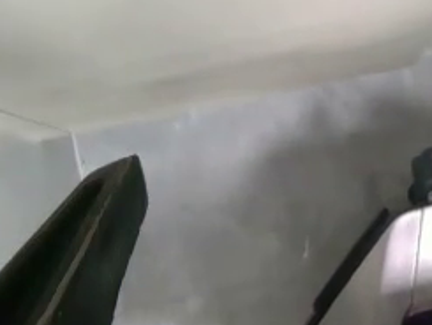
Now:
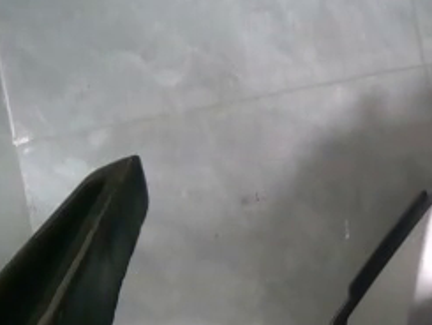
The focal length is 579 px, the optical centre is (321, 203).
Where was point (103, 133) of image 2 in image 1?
[191, 309]
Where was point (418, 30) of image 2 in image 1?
out of view
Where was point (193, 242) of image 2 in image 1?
out of view
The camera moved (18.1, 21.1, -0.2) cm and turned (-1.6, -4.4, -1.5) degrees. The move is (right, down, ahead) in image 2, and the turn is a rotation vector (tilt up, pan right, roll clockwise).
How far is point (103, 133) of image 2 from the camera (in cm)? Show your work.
Match in image 1: (191, 309)
Lens distortion: small
With the camera's turn undone = (191, 309) rotated by (1.6, 4.4, 1.5) degrees = (235, 288)
Parallax in y = 288 − 133 = 155 px
Pixels from centre = 288 − 203 = 85 px
Depth = (focal length × move down − pixels from centre × move ahead) ÷ parallax = (579 × 21.1 − 85 × (-0.2)) ÷ 155 = (12216.9 − (-17)) ÷ 155 = 12233.9 ÷ 155 = 78.9 cm
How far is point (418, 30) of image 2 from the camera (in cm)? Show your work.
Match in image 1: out of view, so can't triangulate
Depth by eye ≈ 76.0 cm
